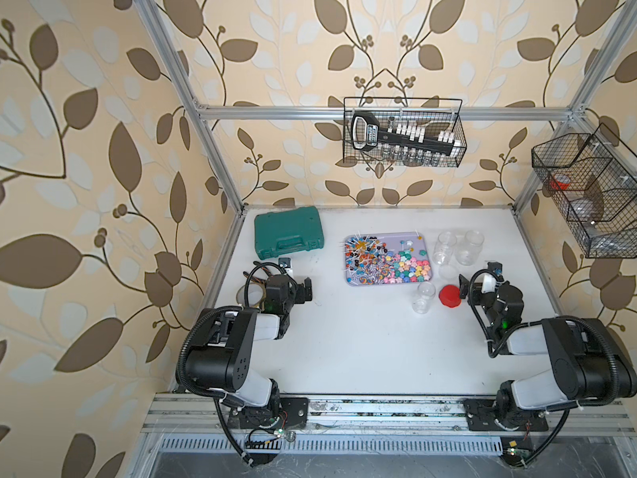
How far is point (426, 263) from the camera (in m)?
1.037
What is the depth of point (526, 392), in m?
0.613
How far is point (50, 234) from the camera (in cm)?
53.3
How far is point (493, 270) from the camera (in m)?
0.790
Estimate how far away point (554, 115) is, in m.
0.920
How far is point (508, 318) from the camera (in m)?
0.718
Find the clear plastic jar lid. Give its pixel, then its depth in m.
(447, 272), 1.040 m
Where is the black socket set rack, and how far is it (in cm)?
(366, 133), 87.3 cm
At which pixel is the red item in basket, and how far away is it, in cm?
(563, 186), 83.3 cm
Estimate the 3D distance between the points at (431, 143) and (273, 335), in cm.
65.7
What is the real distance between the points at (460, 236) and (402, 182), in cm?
32.7
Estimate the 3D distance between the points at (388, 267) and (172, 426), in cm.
73.9
